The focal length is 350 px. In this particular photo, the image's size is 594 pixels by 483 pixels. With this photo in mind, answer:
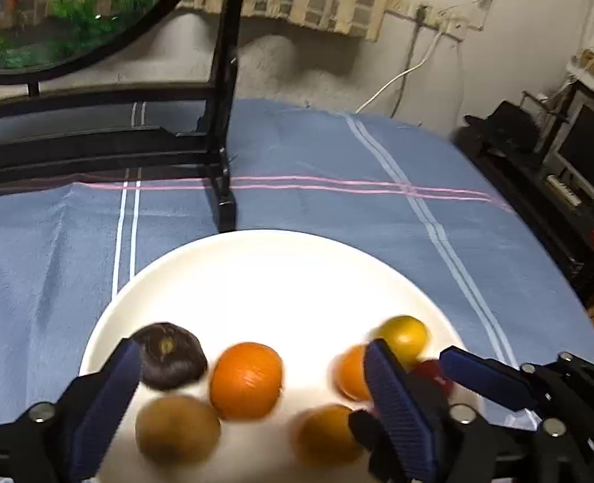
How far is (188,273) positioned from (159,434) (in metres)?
0.115

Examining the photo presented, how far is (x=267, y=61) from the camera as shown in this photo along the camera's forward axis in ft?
2.912

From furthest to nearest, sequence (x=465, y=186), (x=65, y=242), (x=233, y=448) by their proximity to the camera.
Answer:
(x=465, y=186), (x=65, y=242), (x=233, y=448)

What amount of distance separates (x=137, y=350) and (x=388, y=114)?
113.2 cm

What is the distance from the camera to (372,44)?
916mm

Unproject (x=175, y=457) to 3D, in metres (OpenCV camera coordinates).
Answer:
(-0.057, 0.108, 0.143)

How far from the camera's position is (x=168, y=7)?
0.712 ft

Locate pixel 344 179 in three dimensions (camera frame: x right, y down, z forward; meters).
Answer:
(0.055, -0.070, 0.393)

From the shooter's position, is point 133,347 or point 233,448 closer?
point 133,347

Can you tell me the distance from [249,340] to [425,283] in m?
0.173

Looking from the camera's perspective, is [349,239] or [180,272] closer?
[180,272]

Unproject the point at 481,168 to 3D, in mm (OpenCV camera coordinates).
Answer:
(666, -259, 1119)

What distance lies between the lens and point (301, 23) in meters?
0.692

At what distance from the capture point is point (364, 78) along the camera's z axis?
0.991m

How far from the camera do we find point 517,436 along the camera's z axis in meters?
0.074

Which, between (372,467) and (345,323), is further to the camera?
(345,323)

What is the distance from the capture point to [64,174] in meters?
0.276

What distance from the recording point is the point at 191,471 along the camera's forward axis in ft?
0.514

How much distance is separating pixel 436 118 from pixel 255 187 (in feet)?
3.445

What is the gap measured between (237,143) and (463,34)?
1038mm

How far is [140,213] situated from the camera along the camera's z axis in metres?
0.298

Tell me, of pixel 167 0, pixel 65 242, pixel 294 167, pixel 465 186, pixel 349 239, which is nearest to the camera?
pixel 167 0

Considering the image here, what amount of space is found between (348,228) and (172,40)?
75.9 centimetres
